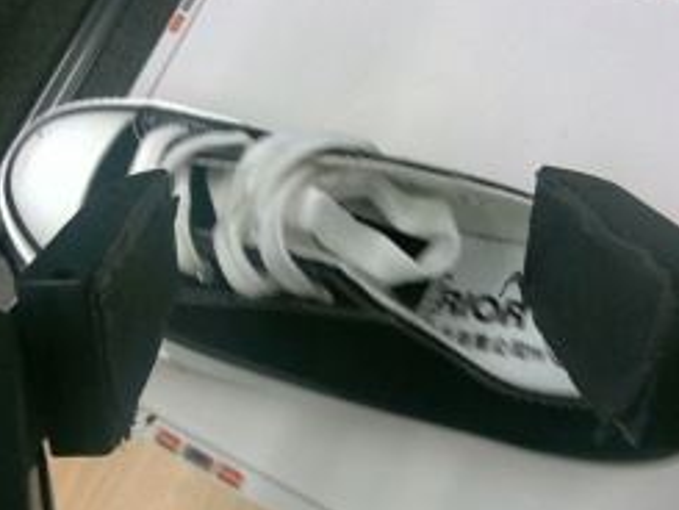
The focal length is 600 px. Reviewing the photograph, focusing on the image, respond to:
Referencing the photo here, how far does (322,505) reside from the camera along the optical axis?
206 mm

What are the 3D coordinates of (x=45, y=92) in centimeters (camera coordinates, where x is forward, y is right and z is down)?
(129.7, -65.7, -36.2)

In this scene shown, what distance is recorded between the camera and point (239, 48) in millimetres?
260

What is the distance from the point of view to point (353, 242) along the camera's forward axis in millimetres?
179

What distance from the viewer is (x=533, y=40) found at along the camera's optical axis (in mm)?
235

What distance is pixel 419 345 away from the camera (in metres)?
0.192

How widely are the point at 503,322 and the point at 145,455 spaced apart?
0.952ft

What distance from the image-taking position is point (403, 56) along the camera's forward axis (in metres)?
0.244

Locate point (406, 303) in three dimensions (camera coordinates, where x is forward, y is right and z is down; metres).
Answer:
(0.194, 0.021, 0.015)

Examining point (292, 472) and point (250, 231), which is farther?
point (292, 472)

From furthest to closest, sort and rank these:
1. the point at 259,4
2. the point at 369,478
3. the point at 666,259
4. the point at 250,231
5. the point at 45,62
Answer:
the point at 45,62 > the point at 259,4 > the point at 369,478 > the point at 250,231 > the point at 666,259

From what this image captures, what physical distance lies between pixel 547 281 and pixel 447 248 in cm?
8.3

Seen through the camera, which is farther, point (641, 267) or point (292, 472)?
point (292, 472)

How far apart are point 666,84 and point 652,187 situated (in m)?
0.040

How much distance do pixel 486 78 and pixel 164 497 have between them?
31.6cm

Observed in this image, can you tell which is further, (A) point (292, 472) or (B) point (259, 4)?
(B) point (259, 4)

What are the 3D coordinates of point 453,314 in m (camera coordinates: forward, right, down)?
(0.194, 0.036, 0.019)

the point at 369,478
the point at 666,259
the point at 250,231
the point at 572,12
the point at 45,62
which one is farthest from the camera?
the point at 45,62

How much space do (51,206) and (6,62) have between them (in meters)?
1.379

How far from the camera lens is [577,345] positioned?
9.4 centimetres

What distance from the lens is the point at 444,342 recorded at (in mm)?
187

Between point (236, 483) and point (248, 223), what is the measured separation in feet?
0.309

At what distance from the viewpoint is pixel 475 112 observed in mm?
233
